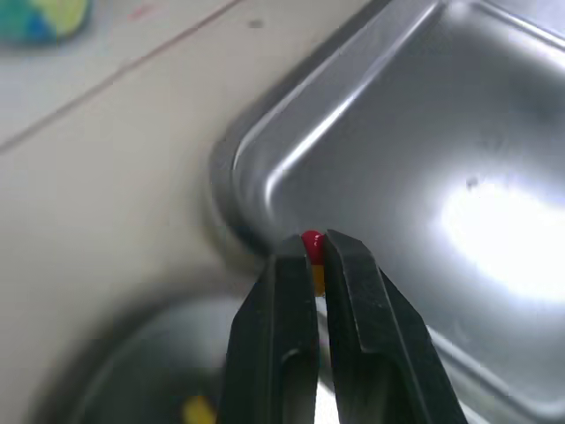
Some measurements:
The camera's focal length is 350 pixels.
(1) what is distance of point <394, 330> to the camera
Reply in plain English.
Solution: Somewhere near 6.1 cm.
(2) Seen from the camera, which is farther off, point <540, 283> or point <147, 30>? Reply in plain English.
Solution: Point <147, 30>, it's more distant.
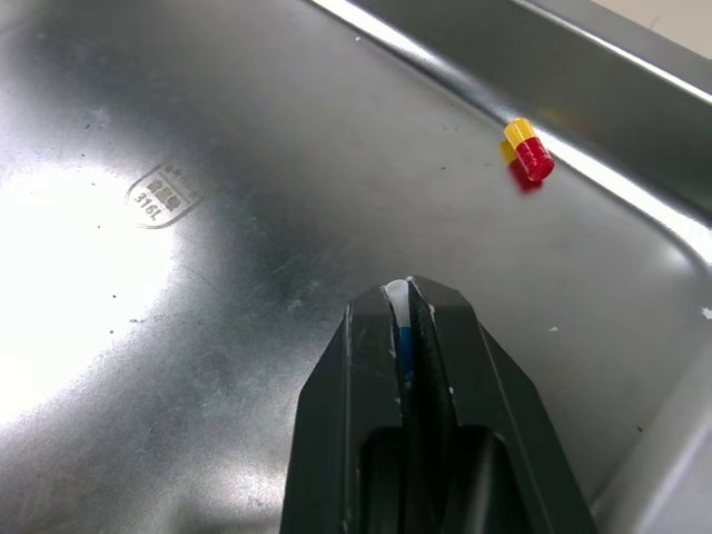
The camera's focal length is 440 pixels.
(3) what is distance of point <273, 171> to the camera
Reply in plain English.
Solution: Somewhere near 12.3 cm.
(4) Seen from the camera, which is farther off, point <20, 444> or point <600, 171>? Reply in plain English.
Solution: Point <600, 171>, it's more distant.
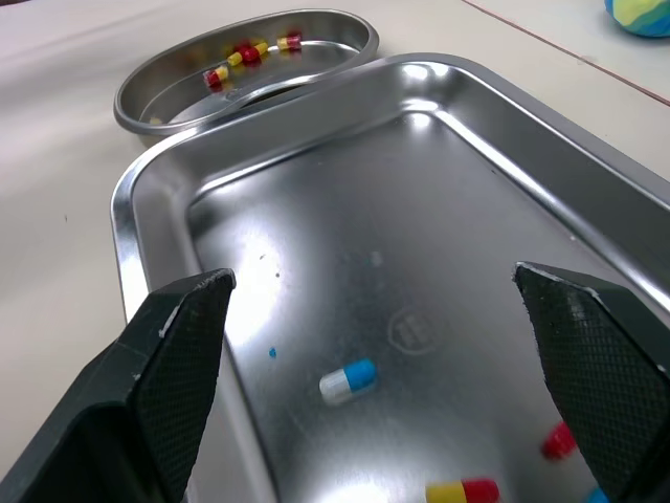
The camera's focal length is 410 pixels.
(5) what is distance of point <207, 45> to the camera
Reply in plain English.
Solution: Somewhere near 30.3 cm.
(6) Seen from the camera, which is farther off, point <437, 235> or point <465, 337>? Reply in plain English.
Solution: Point <437, 235>, it's more distant.
